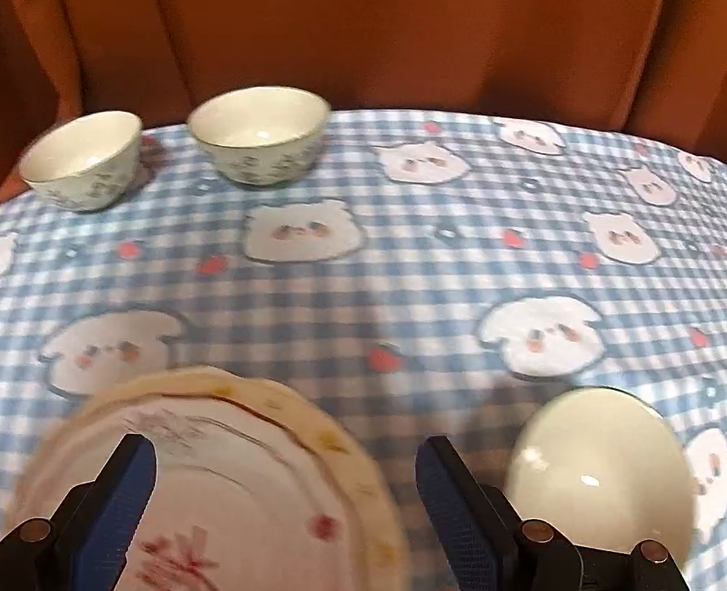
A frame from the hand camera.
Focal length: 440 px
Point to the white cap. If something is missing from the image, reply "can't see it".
can't see it

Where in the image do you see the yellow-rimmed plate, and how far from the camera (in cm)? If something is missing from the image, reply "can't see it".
[363, 482], 19.8 centimetres

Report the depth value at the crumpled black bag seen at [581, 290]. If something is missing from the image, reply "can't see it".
can't see it

